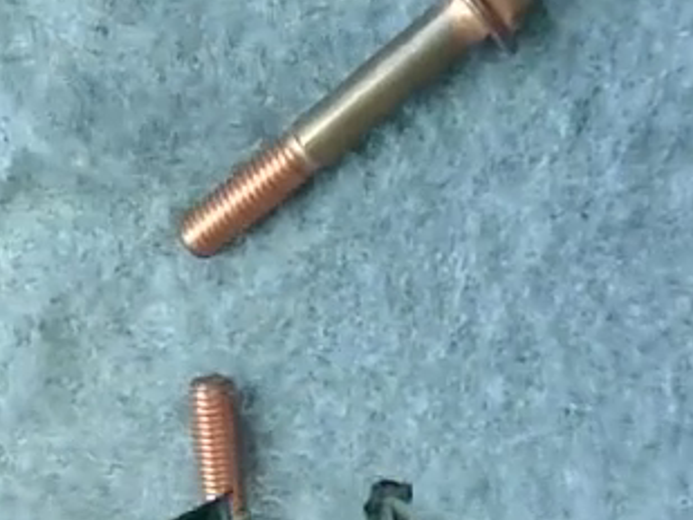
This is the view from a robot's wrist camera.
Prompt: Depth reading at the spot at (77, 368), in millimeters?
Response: approx. 202 millimeters

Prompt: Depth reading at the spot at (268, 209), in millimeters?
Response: approx. 188 millimeters

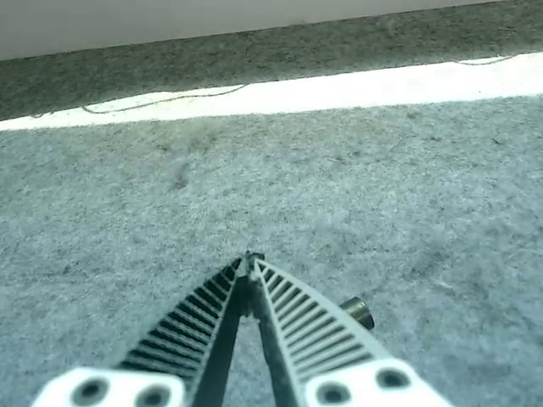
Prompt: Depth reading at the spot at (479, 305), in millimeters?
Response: approx. 204 millimeters

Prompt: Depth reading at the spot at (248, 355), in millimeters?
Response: approx. 199 millimeters

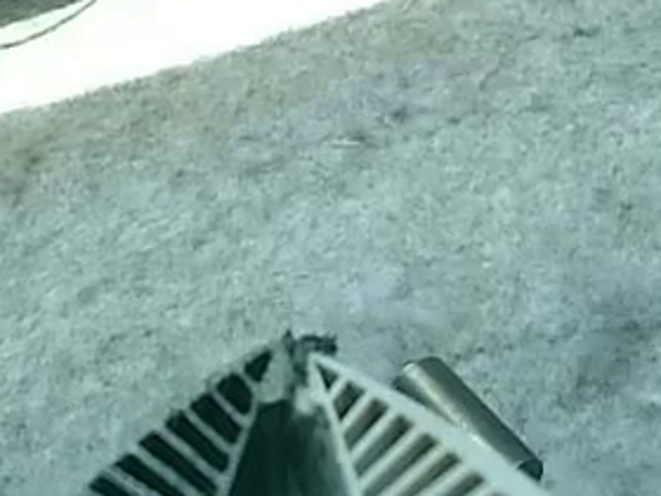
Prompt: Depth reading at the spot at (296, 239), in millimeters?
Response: approx. 286 millimeters

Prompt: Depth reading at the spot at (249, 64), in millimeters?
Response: approx. 336 millimeters

